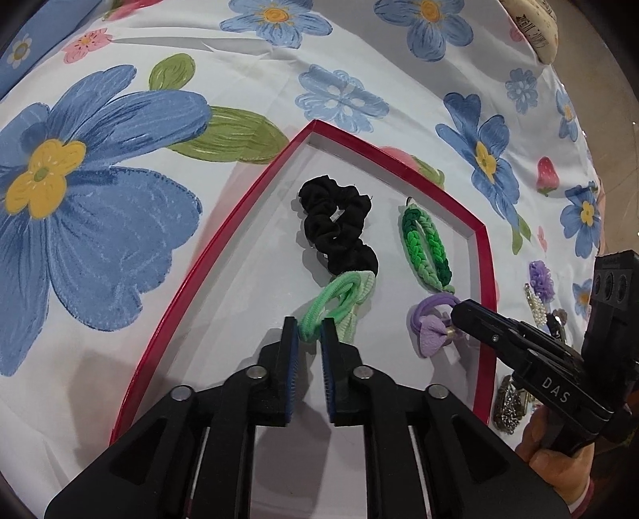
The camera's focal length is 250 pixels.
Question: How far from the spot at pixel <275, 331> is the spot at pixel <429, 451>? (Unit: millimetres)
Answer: 100 mm

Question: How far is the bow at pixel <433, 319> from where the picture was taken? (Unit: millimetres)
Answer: 158 mm

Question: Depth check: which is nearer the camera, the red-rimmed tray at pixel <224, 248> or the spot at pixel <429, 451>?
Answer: the spot at pixel <429, 451>

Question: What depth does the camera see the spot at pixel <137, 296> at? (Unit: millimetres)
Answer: 106 mm

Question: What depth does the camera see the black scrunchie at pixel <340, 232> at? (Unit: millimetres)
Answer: 156 mm

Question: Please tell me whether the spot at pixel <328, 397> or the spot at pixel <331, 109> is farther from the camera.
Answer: the spot at pixel <331, 109>

